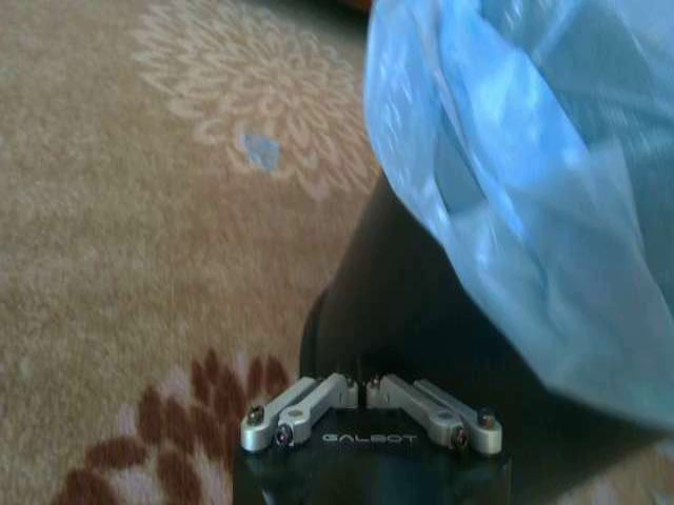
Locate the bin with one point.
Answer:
(421, 327)

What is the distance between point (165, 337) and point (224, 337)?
4.6 centimetres

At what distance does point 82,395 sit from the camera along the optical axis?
22.6cm

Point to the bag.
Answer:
(537, 179)

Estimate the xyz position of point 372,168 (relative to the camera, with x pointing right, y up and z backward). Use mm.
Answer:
(47, 103, -538)

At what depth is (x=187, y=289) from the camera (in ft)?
0.992

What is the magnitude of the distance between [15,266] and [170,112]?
218 mm

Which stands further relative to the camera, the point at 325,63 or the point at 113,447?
the point at 325,63

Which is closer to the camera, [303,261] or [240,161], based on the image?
[303,261]

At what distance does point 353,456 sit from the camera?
11.5 cm

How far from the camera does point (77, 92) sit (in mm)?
369

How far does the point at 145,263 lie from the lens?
297 mm

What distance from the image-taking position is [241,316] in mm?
311

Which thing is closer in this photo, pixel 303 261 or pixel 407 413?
pixel 407 413

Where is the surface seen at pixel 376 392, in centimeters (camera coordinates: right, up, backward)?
(1.6, -4.6, -15.5)

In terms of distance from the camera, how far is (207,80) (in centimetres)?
48.1

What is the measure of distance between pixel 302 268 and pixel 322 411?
236mm

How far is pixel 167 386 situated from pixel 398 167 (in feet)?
0.686

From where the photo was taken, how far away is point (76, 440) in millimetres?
214
